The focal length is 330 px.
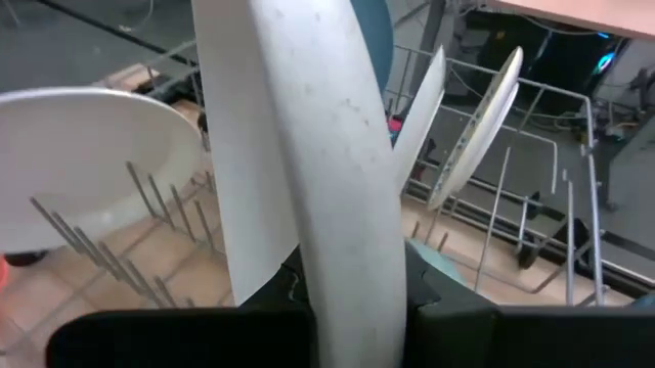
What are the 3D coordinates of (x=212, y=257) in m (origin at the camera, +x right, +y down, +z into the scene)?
(-0.143, 0.095, 0.419)

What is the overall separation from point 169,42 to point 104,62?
0.502 metres

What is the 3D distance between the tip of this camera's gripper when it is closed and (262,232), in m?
0.082

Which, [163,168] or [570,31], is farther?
[570,31]

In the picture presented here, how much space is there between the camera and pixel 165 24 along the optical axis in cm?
290.1

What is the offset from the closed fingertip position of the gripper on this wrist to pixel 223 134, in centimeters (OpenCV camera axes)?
(-6.9, -4.6, 8.1)

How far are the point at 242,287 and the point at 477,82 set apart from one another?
2.288 meters

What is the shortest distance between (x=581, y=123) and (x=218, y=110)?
8.484ft

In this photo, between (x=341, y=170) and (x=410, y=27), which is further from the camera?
(x=410, y=27)

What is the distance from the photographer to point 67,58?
243.1cm

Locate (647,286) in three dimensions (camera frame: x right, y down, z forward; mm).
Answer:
(387, 126, 396)

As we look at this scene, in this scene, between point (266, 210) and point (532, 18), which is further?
point (532, 18)

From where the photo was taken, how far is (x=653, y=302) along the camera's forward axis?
29.2 centimetres

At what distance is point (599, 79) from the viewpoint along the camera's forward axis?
2007mm

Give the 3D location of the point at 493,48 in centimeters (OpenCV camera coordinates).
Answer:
(100.2, -79.6, 196.8)

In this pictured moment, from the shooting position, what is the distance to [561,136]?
2049 millimetres

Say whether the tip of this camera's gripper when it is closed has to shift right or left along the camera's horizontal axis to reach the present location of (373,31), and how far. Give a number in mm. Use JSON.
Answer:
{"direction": "right", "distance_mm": 50}

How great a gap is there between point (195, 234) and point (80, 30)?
327.4 centimetres

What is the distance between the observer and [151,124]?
0.948 ft

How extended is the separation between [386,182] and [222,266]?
0.390 meters

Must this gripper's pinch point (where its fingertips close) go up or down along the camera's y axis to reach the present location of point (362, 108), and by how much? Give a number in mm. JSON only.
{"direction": "up", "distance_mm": 32}

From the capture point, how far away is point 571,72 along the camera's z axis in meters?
1.982

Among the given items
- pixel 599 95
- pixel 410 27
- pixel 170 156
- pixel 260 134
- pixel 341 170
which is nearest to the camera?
pixel 341 170

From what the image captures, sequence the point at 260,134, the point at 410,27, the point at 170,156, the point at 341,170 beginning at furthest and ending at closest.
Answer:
the point at 410,27 → the point at 170,156 → the point at 260,134 → the point at 341,170

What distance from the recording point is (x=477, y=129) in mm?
300

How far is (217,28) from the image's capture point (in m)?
0.160

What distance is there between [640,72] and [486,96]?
9.835ft
